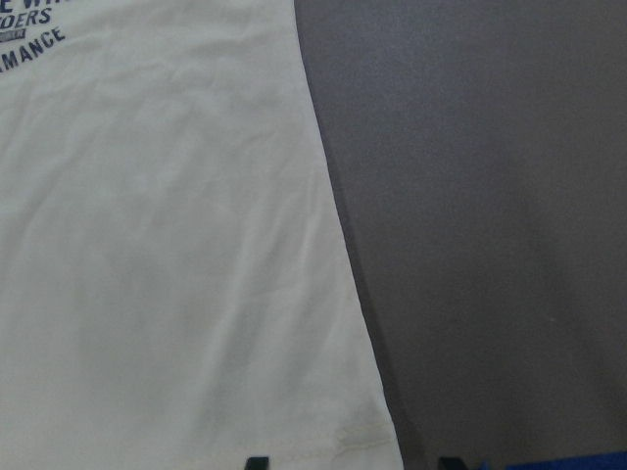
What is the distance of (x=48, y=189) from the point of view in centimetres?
22.0

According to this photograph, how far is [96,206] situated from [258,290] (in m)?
0.090

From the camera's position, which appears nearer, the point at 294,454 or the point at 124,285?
the point at 294,454

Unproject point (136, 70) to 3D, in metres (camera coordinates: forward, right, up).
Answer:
(0.239, -0.094, 0.086)

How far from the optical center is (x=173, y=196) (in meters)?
0.213

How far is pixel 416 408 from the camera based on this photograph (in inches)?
6.96

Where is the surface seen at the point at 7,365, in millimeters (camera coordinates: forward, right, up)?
(193, -132, -57)

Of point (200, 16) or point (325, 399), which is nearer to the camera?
point (325, 399)

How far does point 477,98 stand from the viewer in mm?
219

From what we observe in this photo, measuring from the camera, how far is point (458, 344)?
0.183 m

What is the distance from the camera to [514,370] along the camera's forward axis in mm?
178

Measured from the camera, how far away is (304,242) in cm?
20.1

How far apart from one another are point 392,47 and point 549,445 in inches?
7.55

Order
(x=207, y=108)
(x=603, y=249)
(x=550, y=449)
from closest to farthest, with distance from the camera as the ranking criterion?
(x=550, y=449), (x=603, y=249), (x=207, y=108)

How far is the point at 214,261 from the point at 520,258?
0.435ft

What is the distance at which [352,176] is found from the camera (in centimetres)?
21.1

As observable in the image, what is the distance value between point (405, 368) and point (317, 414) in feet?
0.128

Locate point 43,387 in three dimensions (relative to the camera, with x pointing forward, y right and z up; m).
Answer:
(0.189, -0.114, -0.064)

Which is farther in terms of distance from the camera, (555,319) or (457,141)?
(457,141)

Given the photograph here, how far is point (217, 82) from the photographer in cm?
23.2

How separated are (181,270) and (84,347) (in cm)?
5.1

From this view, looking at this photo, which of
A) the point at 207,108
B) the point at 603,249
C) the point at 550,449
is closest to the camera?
the point at 550,449
